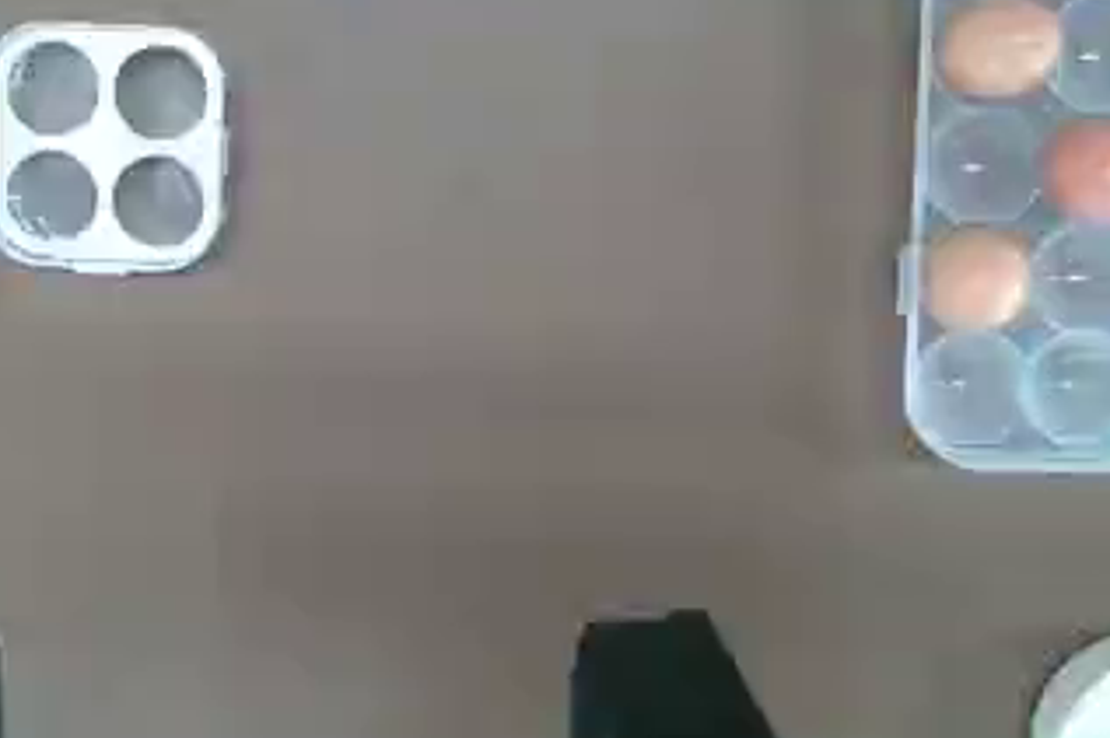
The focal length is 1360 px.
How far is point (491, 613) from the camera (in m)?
0.622
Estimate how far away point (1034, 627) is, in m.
0.611
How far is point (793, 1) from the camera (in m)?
0.588
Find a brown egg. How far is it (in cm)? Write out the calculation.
Location: (996, 47)
Opposite edges: (999, 1), (999, 96)
Apparent span = 96 − 1 = 95 px
Physical span ≈ 3.8 cm
Distance from the camera = focal length × physical span / apparent span = 1360 × 3.8 / 95 = 54.4 cm
